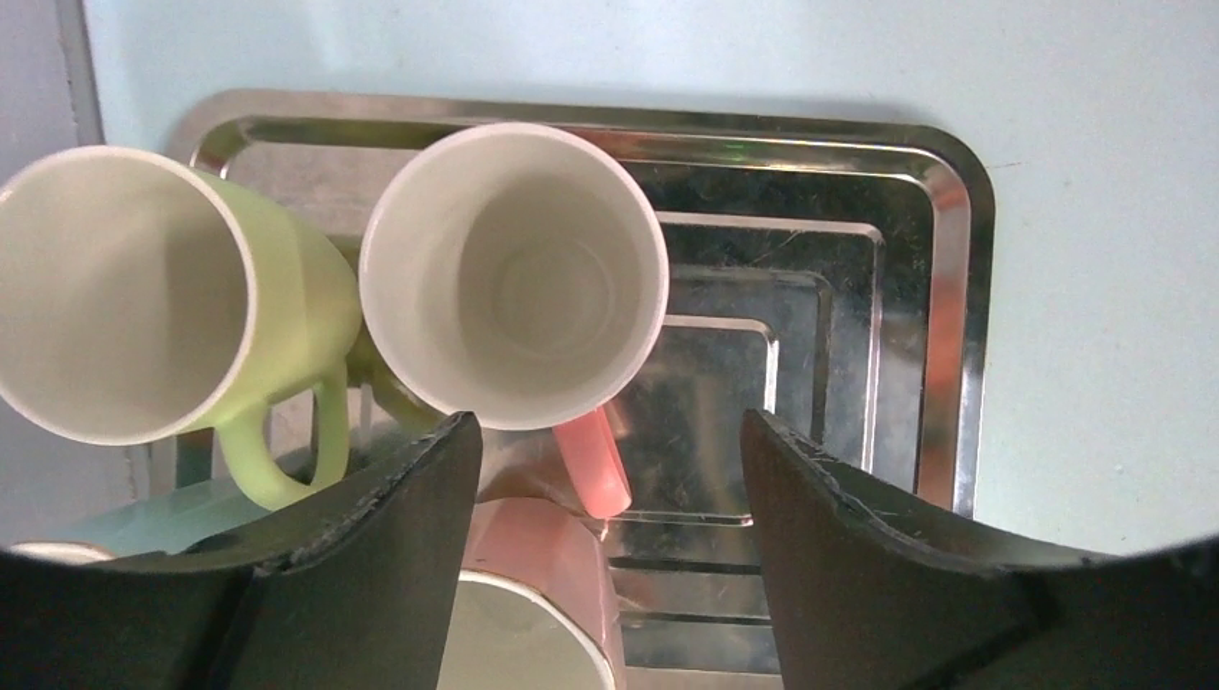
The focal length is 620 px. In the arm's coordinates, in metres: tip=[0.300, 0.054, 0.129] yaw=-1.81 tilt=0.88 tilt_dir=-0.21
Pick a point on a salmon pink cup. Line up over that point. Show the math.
Salmon pink cup: at (513, 273)
Spot straight below the gripper: (612, 411)
Gap right in the picture ≈ -0.046 m
Gap up in the picture ≈ 0.052 m
Picture right, in the arm's axes = (cos(yaw), sin(yaw)) = (cos(-1.81), sin(-1.81)) = (-0.237, -0.972)
Picture up, in the arm's axes = (-sin(yaw), cos(yaw)) = (0.972, -0.237)
Move = gap right * picture right + gap up * picture up = -0.046 * (-0.237, -0.972) + 0.052 * (0.972, -0.237) = (0.061, 0.032) m
New position = tip + move = (0.300, 0.054) + (0.061, 0.032) = (0.361, 0.086) m
Distance to move = sqrt(0.061^2 + 0.032^2) = 0.069 m
Lined up before moving (within 0.02 m)? 0.069 >= 0.02, so no
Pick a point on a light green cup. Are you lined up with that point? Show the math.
Light green cup: at (122, 295)
Spot straight below the gripper: (612, 411)
Gap right in the picture ≈ -0.169 m
Gap up in the picture ≈ 0.038 m
Picture right, in the arm's axes = (cos(yaw), sin(yaw)) = (cos(-1.81), sin(-1.81)) = (-0.237, -0.972)
Picture up, in the arm's axes = (-sin(yaw), cos(yaw)) = (0.972, -0.237)
Move = gap right * picture right + gap up * picture up = -0.169 * (-0.237, -0.972) + 0.038 * (0.972, -0.237) = (0.077, 0.155) m
New position = tip + move = (0.300, 0.054) + (0.077, 0.155) = (0.377, 0.209) m
Distance to move = sqrt(0.077^2 + 0.155^2) = 0.173 m
Lined up (within 0.02 m)? 0.173 >= 0.02, so no
